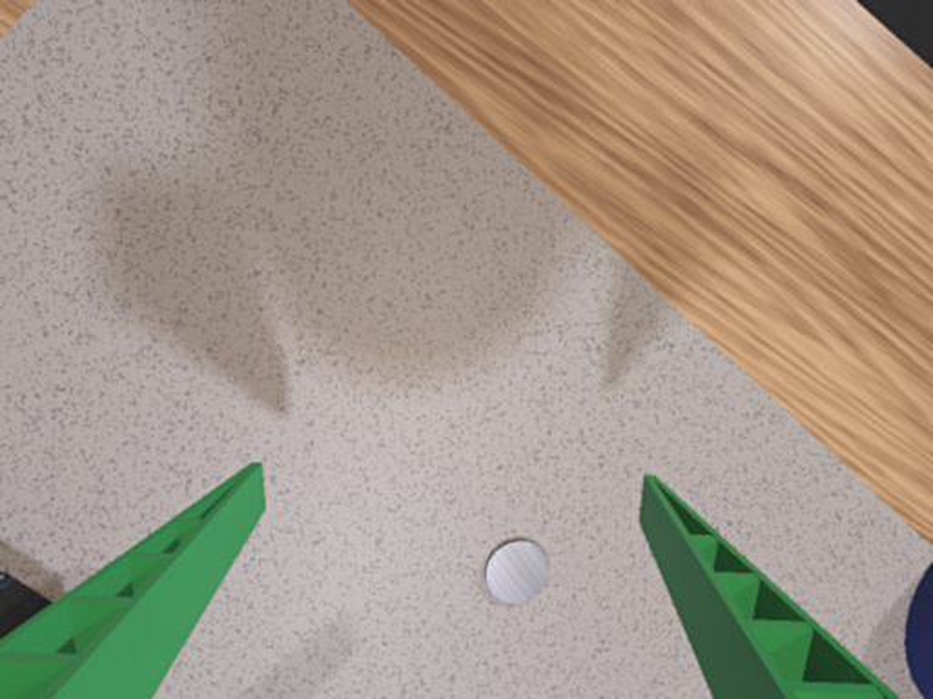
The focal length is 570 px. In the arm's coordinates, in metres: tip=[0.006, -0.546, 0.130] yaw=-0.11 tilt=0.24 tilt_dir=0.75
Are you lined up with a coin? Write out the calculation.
Coin: at (516, 570)
Where the gripper would land: (436, 447)
Gap right in the image ≈ 0.028 m
Gap up in the image ≈ -0.043 m
Image right, in the arm's axes = (cos(yaw), sin(yaw)) = (cos(-0.11), sin(-0.11)) = (0.994, -0.110)
Image up, in the arm's axes = (-sin(yaw), cos(yaw)) = (0.110, 0.994)
Move = gap right · image right + gap up · image up = 0.028 · (0.994, -0.110) + (-0.043) · (0.110, 0.994) = (0.023, -0.046) m
Goal = tip + move = (0.006, -0.546) + (0.023, -0.046) = (0.029, -0.592) m
Distance to move = √(0.023² + (-0.046)²) = 0.051 m
Lined up (within 0.02 m)? 0.051 ≥ 0.02, so no
